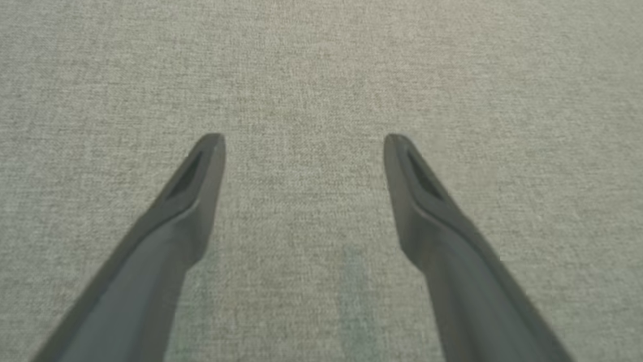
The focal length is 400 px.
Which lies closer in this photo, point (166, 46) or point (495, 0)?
point (166, 46)

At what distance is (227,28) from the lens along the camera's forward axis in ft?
0.613

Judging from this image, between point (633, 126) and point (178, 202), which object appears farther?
point (633, 126)

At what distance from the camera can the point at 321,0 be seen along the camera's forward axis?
21.2 centimetres

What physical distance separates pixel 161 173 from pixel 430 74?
0.438ft

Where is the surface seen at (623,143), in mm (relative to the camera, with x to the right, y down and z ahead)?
(143, -18, 191)

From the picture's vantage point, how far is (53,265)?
0.396 ft

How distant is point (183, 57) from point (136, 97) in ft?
0.100

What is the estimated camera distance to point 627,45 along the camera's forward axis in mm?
240

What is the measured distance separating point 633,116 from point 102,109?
251 mm

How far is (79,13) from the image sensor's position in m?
0.176

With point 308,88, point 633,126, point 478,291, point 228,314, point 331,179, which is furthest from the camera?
point 633,126

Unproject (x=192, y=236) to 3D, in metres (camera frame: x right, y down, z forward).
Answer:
(-0.026, 0.011, 0.080)

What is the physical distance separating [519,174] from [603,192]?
0.124 feet

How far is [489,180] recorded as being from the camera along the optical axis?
16.6cm

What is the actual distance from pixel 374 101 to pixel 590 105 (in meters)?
0.113

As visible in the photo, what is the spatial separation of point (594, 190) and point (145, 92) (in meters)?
0.194

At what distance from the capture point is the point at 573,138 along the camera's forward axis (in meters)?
0.187

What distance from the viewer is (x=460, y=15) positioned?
22.6 centimetres

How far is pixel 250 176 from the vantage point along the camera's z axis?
14.7cm

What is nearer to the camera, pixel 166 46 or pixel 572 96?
pixel 166 46

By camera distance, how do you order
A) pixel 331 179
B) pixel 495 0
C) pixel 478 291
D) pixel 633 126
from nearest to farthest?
1. pixel 478 291
2. pixel 331 179
3. pixel 633 126
4. pixel 495 0

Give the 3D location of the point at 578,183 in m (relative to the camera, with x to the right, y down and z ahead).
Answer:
(0.108, 0.001, 0.174)
